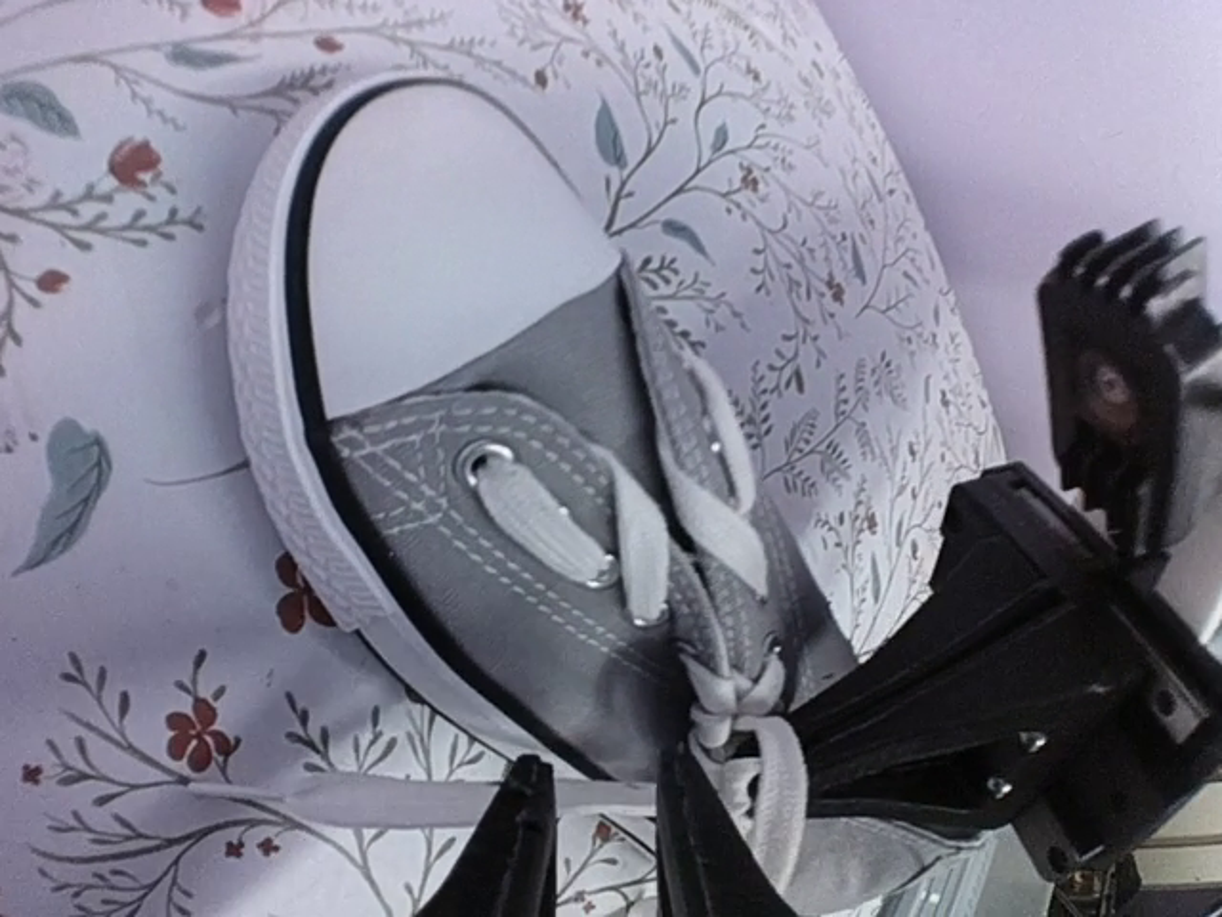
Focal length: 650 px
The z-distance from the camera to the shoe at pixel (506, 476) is 0.102 m.
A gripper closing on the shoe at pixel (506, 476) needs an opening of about 0.081 m.
